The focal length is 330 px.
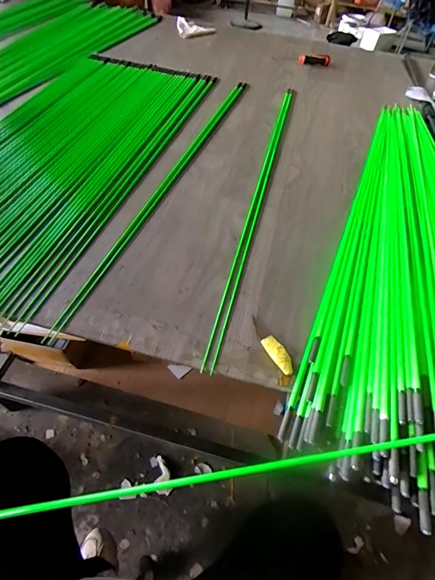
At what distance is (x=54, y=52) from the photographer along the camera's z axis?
1146mm

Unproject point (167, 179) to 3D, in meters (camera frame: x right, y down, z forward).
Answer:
(-0.105, -0.235, 0.698)

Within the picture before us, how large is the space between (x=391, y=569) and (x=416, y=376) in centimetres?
93.3

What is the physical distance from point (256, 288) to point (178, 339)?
15.1cm

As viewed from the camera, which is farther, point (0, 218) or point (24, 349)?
point (24, 349)

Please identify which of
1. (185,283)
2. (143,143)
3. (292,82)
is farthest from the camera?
(292,82)

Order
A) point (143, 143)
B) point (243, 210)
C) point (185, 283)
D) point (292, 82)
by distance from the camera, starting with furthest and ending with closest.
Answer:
point (292, 82) > point (143, 143) > point (243, 210) > point (185, 283)

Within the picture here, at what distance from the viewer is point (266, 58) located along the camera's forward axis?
1185 millimetres

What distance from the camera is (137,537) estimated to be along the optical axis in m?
0.95

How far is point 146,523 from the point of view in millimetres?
977

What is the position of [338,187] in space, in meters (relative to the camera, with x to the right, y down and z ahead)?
(0.262, -0.222, 0.711)

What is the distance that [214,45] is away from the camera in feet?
4.05

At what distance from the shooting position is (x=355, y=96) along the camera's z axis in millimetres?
1023

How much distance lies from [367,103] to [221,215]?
710 millimetres

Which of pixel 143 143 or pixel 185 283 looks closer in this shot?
pixel 185 283

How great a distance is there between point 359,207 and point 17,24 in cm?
147.4

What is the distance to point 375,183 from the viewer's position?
71.3cm

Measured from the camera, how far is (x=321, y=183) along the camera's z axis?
0.72m

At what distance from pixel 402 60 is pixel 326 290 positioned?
126.6 cm

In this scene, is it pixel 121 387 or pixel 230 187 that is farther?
pixel 121 387

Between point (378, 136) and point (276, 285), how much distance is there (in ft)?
1.97

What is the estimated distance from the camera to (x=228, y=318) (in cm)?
48.3

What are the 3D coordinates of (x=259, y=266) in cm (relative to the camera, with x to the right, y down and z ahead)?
(7.1, -4.0, 55.6)
